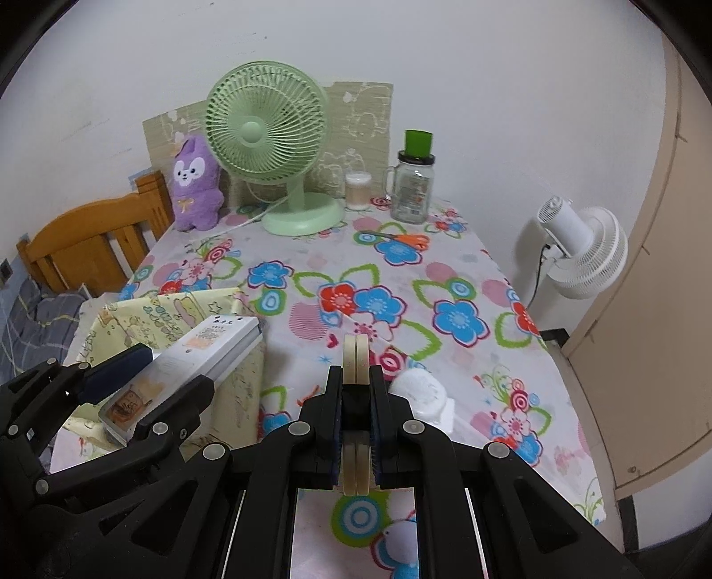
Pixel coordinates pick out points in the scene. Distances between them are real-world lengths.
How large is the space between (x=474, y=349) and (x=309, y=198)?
453 millimetres

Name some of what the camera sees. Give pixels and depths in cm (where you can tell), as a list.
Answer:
- cream round compact [356, 361]
- flowered tablecloth [444, 276]: 40.9 cm

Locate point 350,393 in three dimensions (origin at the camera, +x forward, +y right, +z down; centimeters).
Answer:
(10.2, -0.1, 3.4)

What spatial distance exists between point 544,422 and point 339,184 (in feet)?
1.99

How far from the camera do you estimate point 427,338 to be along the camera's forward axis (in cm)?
32.4

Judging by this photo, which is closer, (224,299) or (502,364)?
(224,299)

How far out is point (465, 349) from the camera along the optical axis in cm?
31.2

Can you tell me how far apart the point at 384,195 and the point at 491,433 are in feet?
1.84

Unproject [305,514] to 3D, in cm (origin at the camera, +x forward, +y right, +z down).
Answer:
(18.4, -4.2, 18.1)

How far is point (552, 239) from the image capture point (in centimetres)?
56.4

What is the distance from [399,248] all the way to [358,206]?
168mm

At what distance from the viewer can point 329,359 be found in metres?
0.30

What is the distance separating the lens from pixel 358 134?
51.8 centimetres

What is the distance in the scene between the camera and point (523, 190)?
611 mm

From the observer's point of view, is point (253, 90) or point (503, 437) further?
point (253, 90)

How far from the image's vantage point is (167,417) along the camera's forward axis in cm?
8.9

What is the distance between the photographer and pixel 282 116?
1.000 ft

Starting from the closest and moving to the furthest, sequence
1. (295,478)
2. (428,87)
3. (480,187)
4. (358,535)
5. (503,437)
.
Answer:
1. (295,478)
2. (358,535)
3. (503,437)
4. (428,87)
5. (480,187)
